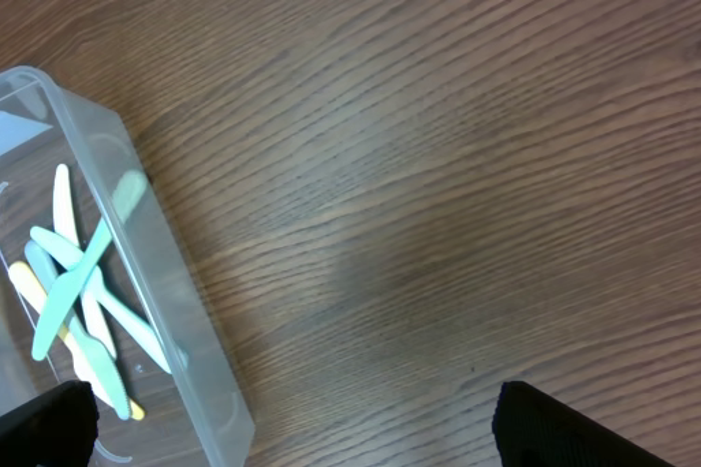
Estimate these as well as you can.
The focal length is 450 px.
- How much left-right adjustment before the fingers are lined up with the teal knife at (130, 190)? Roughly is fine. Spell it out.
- eleven centimetres left
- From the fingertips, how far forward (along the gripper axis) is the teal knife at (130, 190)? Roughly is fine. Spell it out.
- twenty-three centimetres
